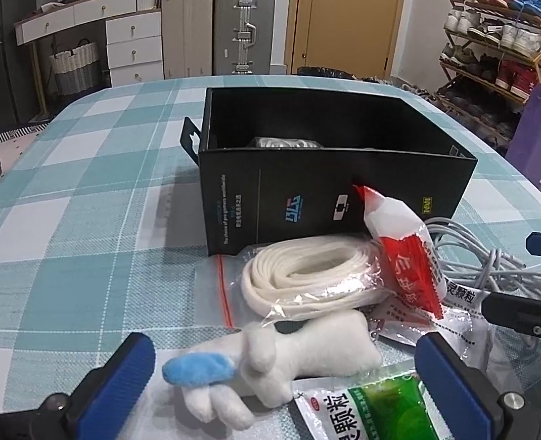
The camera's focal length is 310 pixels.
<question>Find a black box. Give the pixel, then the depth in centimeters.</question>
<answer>[328, 181], 17 cm</answer>
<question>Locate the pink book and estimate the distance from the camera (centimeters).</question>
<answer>I'd need a view that shows the pink book, and this one doesn't.</answer>
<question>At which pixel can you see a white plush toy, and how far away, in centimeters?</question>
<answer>[288, 363], 12 cm</answer>
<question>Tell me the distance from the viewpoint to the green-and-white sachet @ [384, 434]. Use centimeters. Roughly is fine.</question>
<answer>About 10 cm.</answer>
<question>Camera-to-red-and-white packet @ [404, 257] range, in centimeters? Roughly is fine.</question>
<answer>The red-and-white packet @ [404, 257] sits about 13 cm away.</answer>
